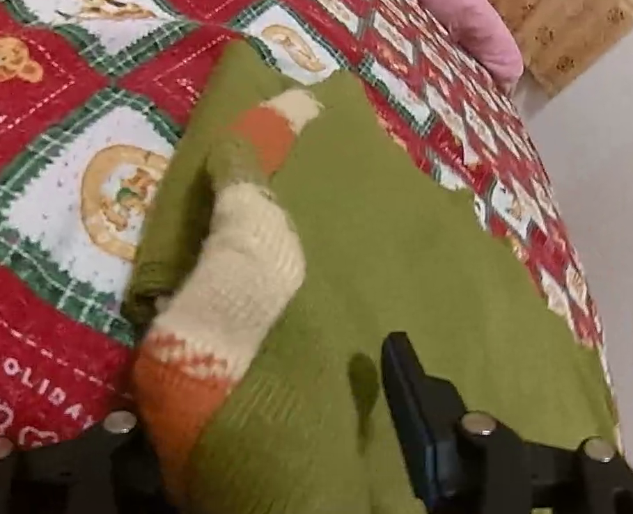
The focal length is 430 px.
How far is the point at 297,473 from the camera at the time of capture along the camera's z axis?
7.6 centimetres

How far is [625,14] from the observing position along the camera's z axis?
1.169 metres

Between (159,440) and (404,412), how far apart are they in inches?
2.10

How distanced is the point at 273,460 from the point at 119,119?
12.7 cm

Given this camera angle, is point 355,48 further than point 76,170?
Yes

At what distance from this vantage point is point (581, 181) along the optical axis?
175.9 cm

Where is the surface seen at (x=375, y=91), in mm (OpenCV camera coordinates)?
(49, -134, 327)

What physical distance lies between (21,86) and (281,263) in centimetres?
11.5

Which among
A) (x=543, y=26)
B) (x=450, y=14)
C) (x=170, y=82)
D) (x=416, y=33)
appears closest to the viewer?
(x=170, y=82)

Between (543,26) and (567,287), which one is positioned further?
(543,26)

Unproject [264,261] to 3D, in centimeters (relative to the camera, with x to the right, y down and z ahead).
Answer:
(-1.1, 0.1, 9.0)

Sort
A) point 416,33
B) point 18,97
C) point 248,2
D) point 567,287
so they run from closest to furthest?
point 18,97 < point 248,2 < point 567,287 < point 416,33

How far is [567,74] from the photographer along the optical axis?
4.581ft

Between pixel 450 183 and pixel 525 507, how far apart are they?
30.7 cm

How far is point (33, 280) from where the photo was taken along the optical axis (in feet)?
0.303

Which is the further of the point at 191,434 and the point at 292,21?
the point at 292,21

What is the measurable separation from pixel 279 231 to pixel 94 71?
4.45 inches

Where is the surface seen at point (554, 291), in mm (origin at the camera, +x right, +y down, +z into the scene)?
(266, 41, 424)

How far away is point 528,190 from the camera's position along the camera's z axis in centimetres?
58.9

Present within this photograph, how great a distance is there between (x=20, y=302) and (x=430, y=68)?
1.906 ft

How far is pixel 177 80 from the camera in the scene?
0.171 m

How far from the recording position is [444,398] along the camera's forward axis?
9.2 cm

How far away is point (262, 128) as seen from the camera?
154mm
